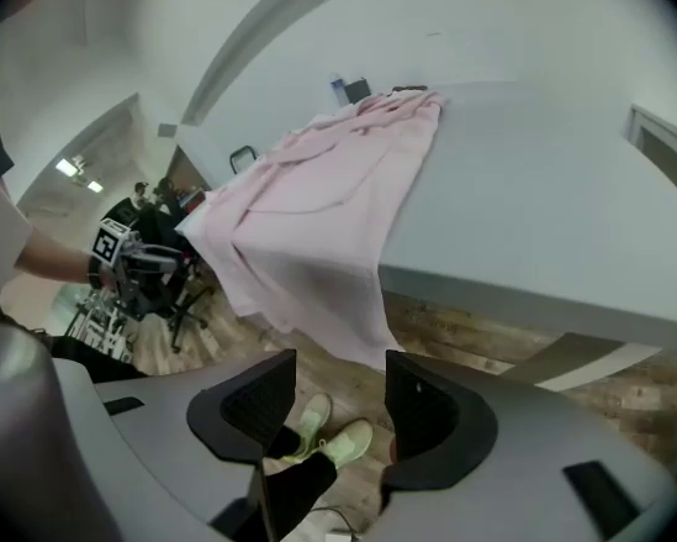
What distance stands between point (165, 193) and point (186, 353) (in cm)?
165.5

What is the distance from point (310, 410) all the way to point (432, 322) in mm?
628

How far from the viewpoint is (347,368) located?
0.776 meters

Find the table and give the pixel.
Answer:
(524,194)

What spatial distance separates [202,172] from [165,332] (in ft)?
6.121

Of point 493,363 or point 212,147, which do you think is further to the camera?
point 212,147

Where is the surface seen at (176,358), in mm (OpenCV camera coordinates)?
(-1335, 747, 1179)

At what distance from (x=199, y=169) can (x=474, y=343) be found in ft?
9.572

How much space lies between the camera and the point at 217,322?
126.9 centimetres

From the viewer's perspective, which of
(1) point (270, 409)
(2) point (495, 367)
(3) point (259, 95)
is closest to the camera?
(1) point (270, 409)

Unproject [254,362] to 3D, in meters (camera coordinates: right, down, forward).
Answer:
(-0.037, 0.041, 0.075)

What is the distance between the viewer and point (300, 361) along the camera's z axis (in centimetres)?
87.6

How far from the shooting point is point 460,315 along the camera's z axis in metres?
0.721

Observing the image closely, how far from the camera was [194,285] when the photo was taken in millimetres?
1751

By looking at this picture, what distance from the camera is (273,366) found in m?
0.076

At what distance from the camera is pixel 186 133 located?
1.362m

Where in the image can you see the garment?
[313, 220]

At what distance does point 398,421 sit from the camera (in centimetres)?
8.1

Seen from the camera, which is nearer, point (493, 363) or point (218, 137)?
point (493, 363)
